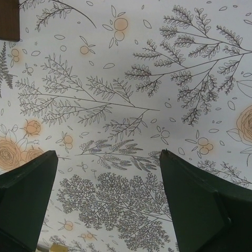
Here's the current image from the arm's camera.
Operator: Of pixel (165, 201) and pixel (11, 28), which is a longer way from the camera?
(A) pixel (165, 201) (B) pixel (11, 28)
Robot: A
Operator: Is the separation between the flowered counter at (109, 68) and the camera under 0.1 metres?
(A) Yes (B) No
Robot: B
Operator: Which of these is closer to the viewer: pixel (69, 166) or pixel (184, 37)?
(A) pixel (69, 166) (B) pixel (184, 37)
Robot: B
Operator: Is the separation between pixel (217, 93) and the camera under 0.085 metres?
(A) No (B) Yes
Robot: A
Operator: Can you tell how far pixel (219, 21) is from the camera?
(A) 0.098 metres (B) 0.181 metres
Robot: B
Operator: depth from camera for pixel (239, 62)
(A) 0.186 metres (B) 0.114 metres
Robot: A
